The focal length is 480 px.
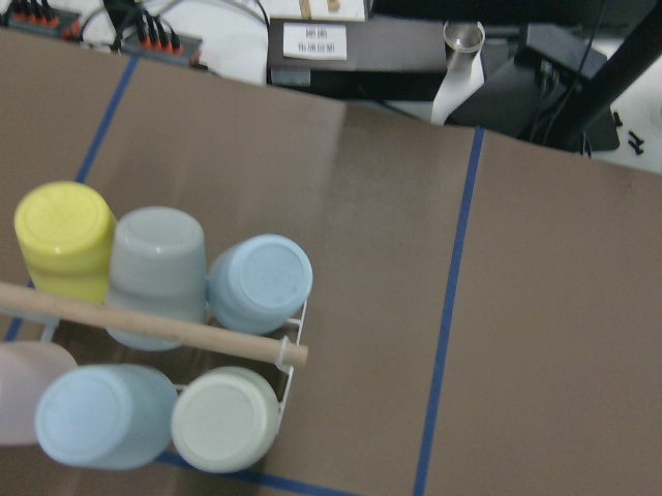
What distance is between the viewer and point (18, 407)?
30.9 centimetres

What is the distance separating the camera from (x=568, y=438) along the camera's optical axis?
451 millimetres

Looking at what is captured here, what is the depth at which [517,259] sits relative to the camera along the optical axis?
49.9cm

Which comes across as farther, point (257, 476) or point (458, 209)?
point (458, 209)

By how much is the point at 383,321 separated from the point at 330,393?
0.085 m

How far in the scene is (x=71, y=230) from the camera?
317 millimetres

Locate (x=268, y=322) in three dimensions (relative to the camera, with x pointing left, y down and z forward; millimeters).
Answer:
(44, 53, 330)

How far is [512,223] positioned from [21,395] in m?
0.459

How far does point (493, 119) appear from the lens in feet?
2.033

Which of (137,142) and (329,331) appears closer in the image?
(329,331)

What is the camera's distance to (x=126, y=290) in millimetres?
321

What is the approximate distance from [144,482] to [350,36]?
545 millimetres

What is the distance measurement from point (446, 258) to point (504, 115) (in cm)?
24.7

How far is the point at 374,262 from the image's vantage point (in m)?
0.488

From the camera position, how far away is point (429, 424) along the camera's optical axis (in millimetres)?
447

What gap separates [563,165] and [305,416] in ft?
1.266

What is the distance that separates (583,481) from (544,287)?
0.600 ft

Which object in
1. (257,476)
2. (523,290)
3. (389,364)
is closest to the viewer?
(257,476)

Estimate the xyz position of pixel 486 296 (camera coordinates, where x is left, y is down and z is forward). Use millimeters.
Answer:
(-157, 51, 486)

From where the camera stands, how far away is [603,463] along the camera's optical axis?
44.6 cm

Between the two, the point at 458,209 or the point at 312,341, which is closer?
the point at 312,341

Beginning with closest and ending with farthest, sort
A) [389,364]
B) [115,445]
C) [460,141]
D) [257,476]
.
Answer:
[115,445], [257,476], [389,364], [460,141]

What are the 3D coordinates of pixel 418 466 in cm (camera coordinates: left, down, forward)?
(-7.8, 20.1, 43.5)
